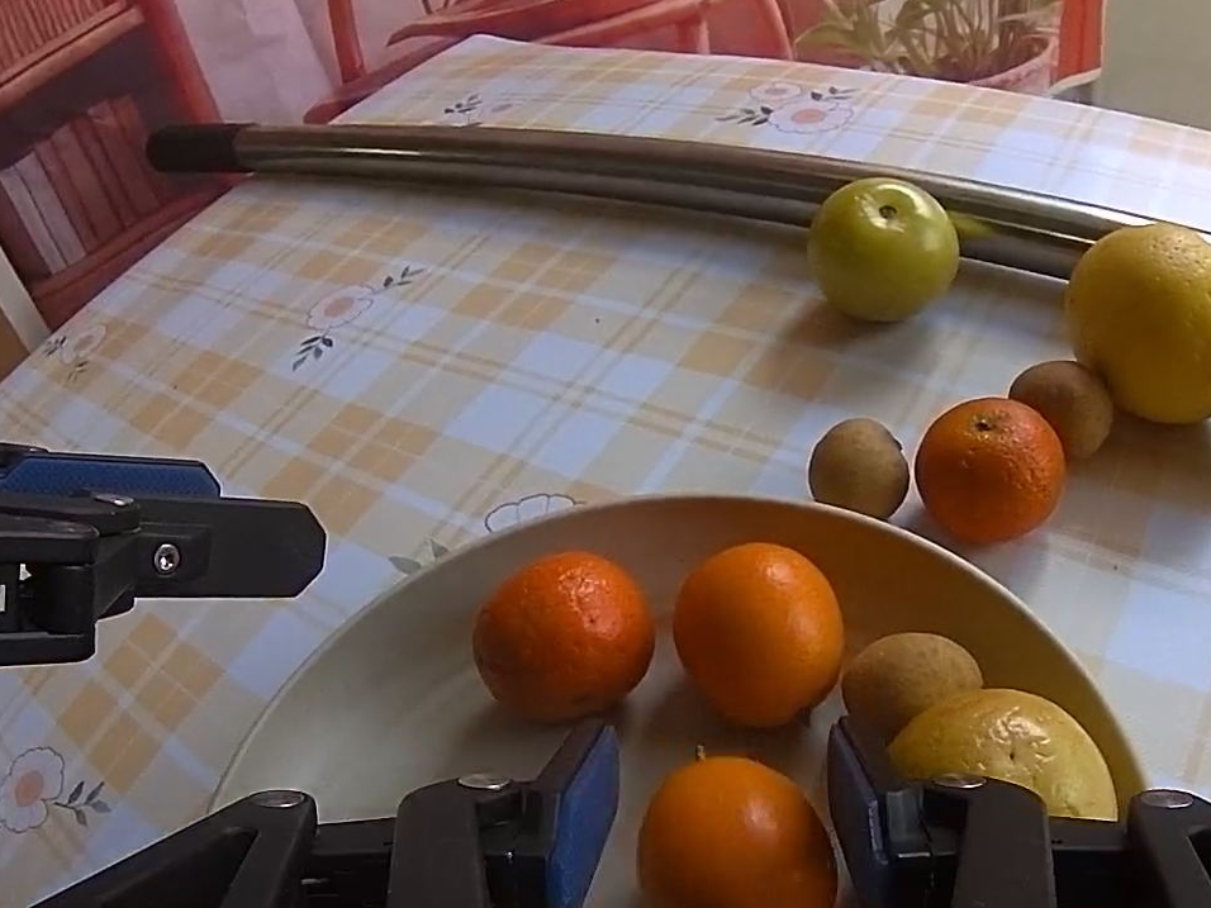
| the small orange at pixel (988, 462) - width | 3.7 centimetres |
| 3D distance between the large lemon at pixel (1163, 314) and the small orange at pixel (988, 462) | 6.5 centimetres |
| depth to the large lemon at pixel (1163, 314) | 22.5 centimetres |
